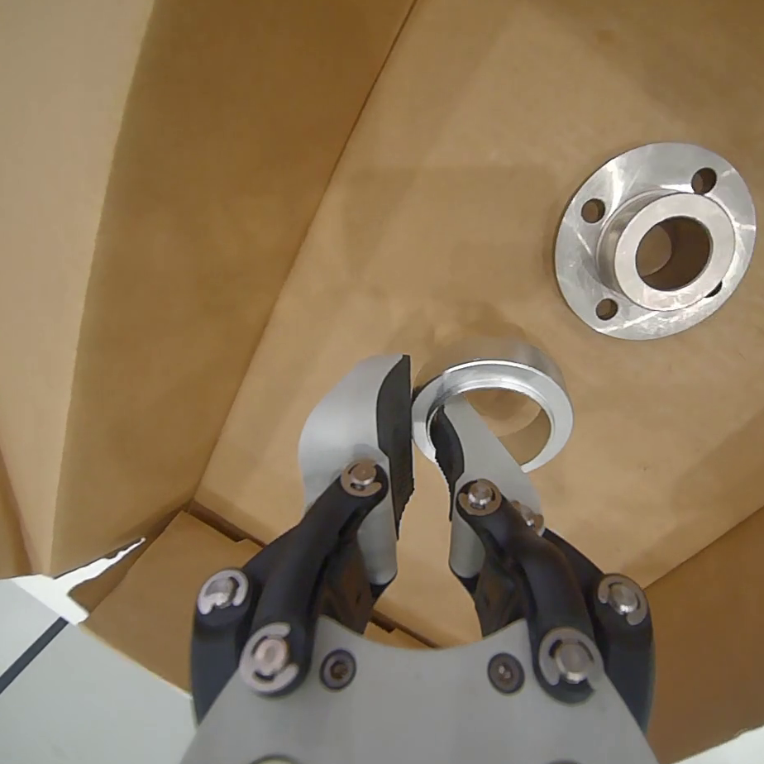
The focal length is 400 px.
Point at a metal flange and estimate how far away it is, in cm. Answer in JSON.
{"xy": [650, 221], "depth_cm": 9.8}
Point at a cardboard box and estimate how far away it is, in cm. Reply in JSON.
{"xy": [179, 172], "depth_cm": 9.1}
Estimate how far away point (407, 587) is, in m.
0.201
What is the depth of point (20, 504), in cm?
16.4
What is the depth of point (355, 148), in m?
0.124
